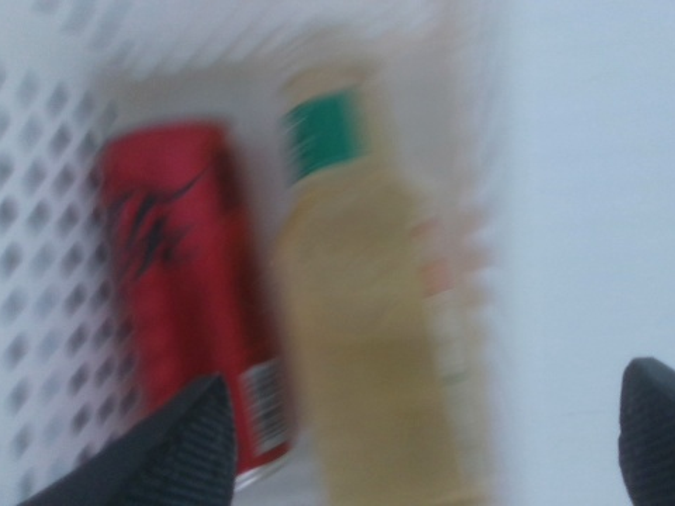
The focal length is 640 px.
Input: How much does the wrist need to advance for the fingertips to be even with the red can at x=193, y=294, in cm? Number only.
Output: 11.5
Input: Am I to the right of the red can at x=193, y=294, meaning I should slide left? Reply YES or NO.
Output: YES.
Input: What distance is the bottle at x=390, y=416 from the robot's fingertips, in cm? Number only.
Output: 11.5
